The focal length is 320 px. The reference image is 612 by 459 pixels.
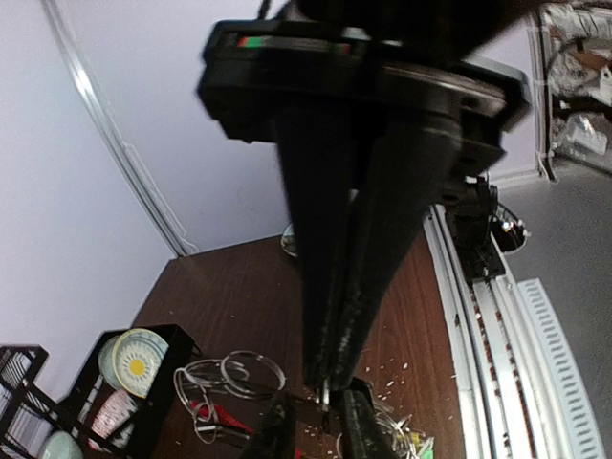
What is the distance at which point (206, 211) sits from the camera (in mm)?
852

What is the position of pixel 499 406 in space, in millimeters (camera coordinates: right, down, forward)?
(223, 203, 309)

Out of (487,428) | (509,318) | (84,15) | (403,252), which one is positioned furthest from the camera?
(84,15)

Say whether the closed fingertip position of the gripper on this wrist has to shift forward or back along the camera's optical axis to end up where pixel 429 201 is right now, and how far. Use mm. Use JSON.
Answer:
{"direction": "back", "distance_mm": 20}

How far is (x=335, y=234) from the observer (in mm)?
76

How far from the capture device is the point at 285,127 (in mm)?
72

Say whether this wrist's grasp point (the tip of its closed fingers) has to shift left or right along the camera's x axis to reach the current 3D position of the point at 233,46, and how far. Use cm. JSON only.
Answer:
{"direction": "left", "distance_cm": 2.3}

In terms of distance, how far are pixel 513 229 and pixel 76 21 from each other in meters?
1.108

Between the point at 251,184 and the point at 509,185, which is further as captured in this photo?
the point at 251,184

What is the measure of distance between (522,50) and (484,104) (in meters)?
0.646

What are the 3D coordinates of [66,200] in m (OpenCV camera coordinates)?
(-0.572, -0.089, 0.584)

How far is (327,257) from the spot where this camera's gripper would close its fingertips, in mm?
50

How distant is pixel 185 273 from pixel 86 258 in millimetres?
263

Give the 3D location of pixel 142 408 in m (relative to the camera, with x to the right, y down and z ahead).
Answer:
(-0.258, 0.254, 0.388)

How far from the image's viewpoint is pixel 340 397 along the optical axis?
0.085 m

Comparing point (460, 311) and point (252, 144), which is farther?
point (252, 144)

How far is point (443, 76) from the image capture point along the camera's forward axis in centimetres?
7.5

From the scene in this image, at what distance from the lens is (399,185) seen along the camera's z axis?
2.85 inches

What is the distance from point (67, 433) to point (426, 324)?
0.631 meters

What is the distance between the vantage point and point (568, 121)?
0.654 metres

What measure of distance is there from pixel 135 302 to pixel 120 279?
75 millimetres

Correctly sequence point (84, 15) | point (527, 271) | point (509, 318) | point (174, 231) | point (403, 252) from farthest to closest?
1. point (174, 231)
2. point (84, 15)
3. point (527, 271)
4. point (509, 318)
5. point (403, 252)

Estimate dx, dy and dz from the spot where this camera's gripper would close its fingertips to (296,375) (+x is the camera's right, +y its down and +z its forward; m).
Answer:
(-0.028, 0.151, 0.358)

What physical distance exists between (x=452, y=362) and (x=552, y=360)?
0.138 meters

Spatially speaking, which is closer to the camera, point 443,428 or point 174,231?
point 443,428

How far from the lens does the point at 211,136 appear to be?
709mm

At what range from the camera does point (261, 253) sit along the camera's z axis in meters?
0.746
